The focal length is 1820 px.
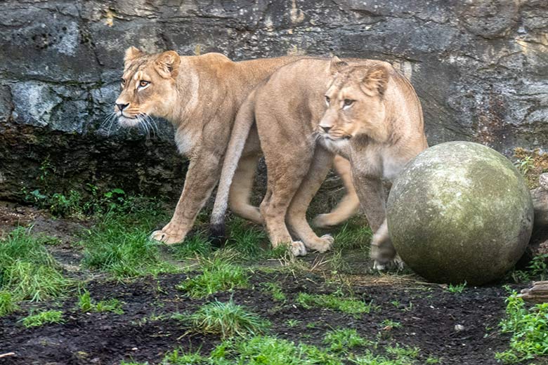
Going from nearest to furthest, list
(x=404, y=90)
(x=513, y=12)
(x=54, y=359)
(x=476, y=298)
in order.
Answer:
(x=54, y=359) → (x=476, y=298) → (x=404, y=90) → (x=513, y=12)

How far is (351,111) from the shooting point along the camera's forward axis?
13.4 metres

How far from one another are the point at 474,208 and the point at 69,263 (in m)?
3.56

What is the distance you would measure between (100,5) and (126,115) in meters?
1.87

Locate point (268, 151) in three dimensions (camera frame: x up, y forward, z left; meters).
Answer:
(0.26, 15.10, 0.04)

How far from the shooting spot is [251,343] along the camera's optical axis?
9.70 m

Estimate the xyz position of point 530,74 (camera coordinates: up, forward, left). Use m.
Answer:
(0.97, 16.34, -2.30)

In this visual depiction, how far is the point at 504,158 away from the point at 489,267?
2.87 ft

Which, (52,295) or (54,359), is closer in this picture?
(54,359)

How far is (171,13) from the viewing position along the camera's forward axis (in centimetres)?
1680

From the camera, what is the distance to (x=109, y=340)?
9.84 meters

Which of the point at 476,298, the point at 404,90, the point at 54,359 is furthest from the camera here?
the point at 404,90

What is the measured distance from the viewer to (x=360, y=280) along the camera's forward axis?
13.1 metres

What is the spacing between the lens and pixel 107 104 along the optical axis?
16.8 metres

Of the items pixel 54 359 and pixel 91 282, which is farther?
pixel 91 282

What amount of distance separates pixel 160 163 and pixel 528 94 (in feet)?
11.5

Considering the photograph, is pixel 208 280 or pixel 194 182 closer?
pixel 208 280

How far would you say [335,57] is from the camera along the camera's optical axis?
1398cm

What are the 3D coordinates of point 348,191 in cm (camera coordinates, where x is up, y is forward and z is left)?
(-8, 1603, -66)

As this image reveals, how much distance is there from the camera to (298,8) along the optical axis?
54.5ft

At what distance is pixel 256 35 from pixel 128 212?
6.70 ft

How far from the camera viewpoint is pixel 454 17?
16391 millimetres

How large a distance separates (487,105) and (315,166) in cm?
189
